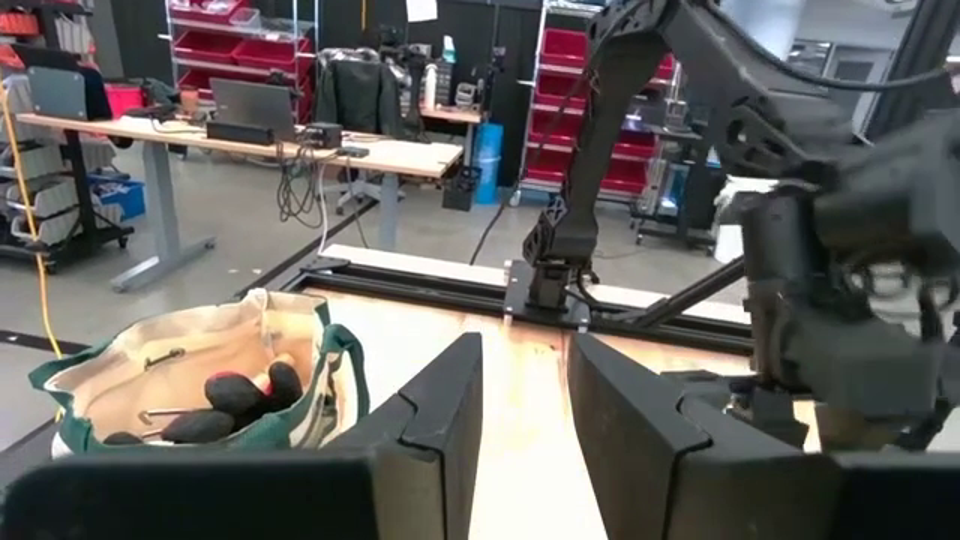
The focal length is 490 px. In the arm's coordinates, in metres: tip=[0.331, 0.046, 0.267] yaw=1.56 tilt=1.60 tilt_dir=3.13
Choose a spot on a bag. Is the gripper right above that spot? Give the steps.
Bag: pixel (141, 374)
Where the gripper would land: below the picture
Error right in the picture ≈ -0.235 m
Error up in the picture ≈ 0.197 m
Picture right, in the arm's axes = (cos(yaw), sin(yaw)) = (cos(1.56), sin(1.56)) = (0.011, 1.000)
Picture up, in the arm's axes = (-sin(yaw), cos(yaw)) = (-1.000, 0.011)
Move = error right × picture right + error up × picture up = -0.235 × (0.011, 1.000) + 0.197 × (-1.000, 0.011) = (-0.200, -0.233) m
Goal = tip + move = (0.331, 0.046) + (-0.200, -0.233) = (0.131, -0.187) m
Length of the move = √((-0.200)² + (-0.233)²) = 0.307 m
Lined up (within 0.02 m)? 0.307 ≥ 0.02, so no
